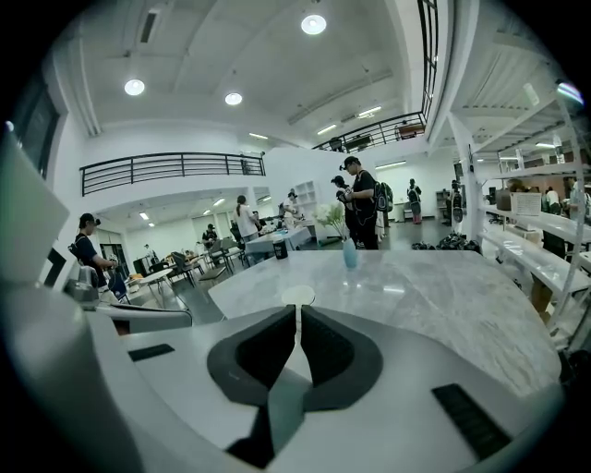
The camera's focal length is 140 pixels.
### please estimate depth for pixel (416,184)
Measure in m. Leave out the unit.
3.80

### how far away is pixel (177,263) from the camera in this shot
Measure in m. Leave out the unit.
2.60

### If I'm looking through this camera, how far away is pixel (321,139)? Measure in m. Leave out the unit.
5.39

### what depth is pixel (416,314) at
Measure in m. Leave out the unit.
0.25

